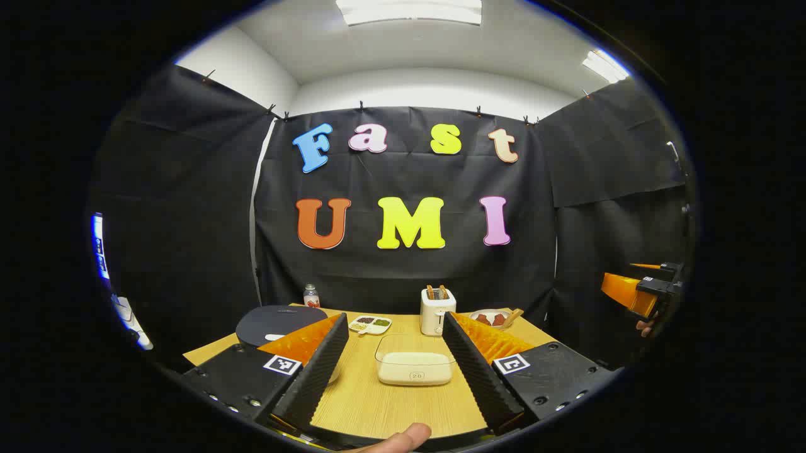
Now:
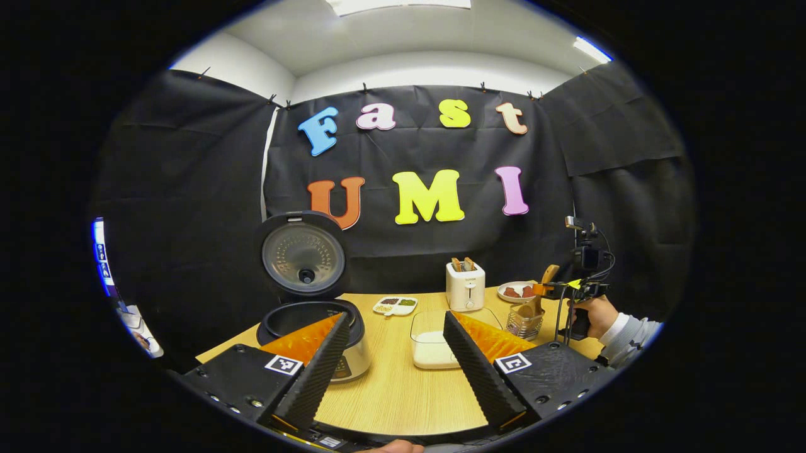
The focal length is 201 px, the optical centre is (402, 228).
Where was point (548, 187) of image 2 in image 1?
[532, 218]
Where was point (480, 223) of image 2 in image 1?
[459, 252]
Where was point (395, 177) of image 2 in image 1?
[381, 202]
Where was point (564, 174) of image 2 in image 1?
[550, 204]
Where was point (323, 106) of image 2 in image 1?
[319, 122]
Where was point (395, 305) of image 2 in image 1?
[370, 324]
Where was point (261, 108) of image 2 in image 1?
[259, 118]
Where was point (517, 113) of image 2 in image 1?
[510, 140]
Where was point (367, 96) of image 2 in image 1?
[362, 115]
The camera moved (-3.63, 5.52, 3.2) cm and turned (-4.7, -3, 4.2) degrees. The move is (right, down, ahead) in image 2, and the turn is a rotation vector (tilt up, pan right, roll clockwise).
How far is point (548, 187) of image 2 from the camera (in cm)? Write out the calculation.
Same point in image 1: (532, 218)
Lens distortion: too large to triangulate
Estimated depth ≈ 83.5 cm
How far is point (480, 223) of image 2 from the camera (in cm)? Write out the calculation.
Same point in image 1: (459, 252)
Lens distortion: small
Without the rotation = (459, 252) rotated by (4.7, 3, -4.2) degrees = (471, 231)
Parallax in x = 471 - 480 = -9 px, too small to triangulate
Estimated depth ≈ 92.1 cm
